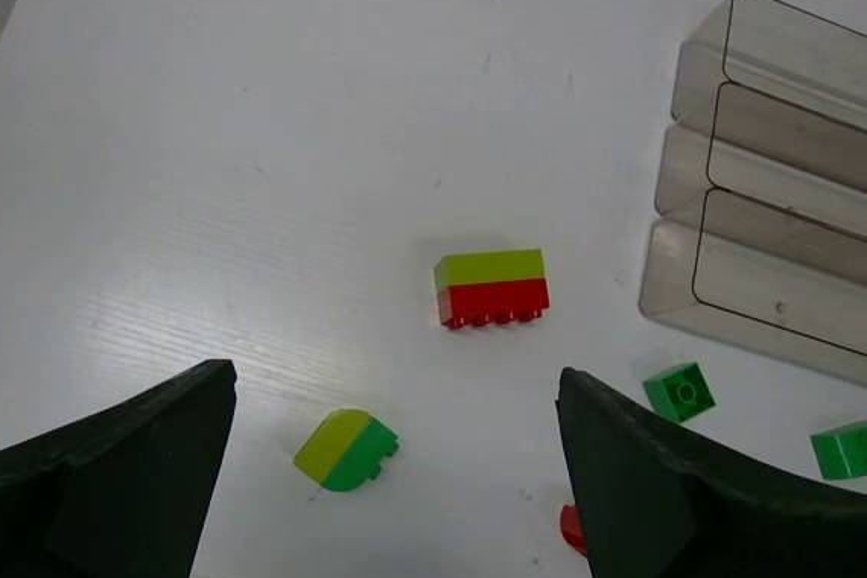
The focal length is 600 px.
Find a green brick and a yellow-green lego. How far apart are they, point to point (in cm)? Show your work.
Green brick: at (858, 449), depth ≈ 41.0 cm
Yellow-green lego: at (347, 446), depth ≈ 33.4 cm
Gap in the image plane ≈ 34.6 cm
Depth gap = 41.0 − 33.4 = 7.6 cm
Distance = √(gap in the image plane² + depth gap²) = √(34.6² + 7.6²) = 35.4 cm
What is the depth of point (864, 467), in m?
0.408
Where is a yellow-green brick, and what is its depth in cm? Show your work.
Pixel: (472, 268)
Edges: (435, 275), (542, 260)
Apparent span = √((542 − 435)² + (275 − 260)²) = 108 px
True span ≈ 6.8 cm
Distance = focal length × true span / apparent span = 600 × 6.8 / 108 = 37.8 cm
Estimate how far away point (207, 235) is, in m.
0.369
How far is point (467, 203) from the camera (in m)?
0.405
